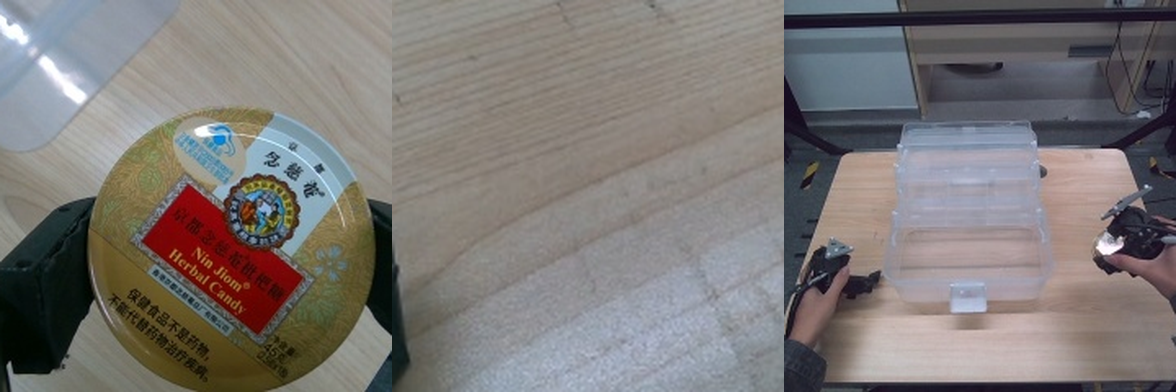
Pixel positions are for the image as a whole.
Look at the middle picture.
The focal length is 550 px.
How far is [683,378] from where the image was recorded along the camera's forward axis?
92mm

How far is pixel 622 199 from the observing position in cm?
10.9

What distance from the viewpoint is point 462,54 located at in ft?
0.420

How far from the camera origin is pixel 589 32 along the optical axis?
0.426 feet

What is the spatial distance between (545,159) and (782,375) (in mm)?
61

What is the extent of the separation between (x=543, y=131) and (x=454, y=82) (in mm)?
24

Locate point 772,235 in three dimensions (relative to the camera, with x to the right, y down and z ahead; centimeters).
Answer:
(3.5, 0.8, 10.4)

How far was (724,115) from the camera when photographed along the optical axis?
11.7 cm

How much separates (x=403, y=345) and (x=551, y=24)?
0.259ft

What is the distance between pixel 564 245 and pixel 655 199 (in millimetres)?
20

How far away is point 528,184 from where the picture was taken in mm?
111

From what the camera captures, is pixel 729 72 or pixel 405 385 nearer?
pixel 405 385

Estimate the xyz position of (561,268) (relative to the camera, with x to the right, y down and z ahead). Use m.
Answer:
(-0.005, 0.014, 0.103)

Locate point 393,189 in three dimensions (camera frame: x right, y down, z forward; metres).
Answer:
(-0.039, -0.001, 0.112)

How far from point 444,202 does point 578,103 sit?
0.035 m

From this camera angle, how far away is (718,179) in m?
0.110

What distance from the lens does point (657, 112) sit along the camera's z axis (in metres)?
0.118

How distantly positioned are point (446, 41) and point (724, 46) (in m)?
0.064

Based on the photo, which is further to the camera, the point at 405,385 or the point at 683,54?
the point at 683,54

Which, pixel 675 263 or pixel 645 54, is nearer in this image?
pixel 675 263

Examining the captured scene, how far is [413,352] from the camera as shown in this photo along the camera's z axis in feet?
0.316
